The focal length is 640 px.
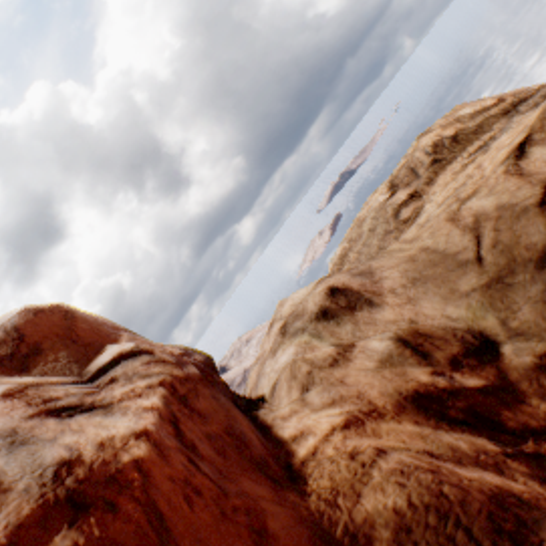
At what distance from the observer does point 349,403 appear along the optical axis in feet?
23.0

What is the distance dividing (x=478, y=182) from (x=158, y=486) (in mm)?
6867

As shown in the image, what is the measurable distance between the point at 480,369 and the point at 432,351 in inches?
22.5

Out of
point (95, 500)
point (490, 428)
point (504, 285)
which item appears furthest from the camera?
point (504, 285)

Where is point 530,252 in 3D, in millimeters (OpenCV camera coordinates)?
(2822, -315, 7907)

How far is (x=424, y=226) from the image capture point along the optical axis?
1044 centimetres

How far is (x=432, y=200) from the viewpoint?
11865 millimetres

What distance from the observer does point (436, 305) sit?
888 centimetres

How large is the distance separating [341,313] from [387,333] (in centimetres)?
157

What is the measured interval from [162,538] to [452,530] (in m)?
1.91

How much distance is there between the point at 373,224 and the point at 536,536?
9.37 m

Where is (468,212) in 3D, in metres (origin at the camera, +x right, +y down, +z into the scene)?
(2.56, -0.90, 9.24)

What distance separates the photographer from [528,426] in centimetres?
659

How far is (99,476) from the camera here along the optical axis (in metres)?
4.49

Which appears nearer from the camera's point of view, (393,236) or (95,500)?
(95,500)

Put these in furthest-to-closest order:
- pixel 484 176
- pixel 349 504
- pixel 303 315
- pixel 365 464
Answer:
1. pixel 303 315
2. pixel 484 176
3. pixel 365 464
4. pixel 349 504

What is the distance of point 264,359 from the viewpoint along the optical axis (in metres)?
10.3

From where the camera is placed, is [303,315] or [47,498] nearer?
[47,498]

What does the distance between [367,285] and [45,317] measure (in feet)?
15.4

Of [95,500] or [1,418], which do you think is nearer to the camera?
[95,500]

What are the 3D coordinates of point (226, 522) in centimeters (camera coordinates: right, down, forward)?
(-37, 168, 481)

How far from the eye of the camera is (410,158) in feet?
44.3

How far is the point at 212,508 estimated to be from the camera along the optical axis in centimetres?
482
